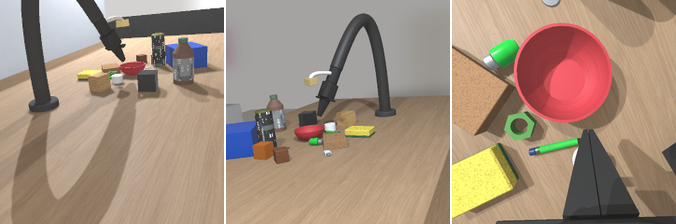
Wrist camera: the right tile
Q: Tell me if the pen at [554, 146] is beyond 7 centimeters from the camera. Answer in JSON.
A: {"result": true}
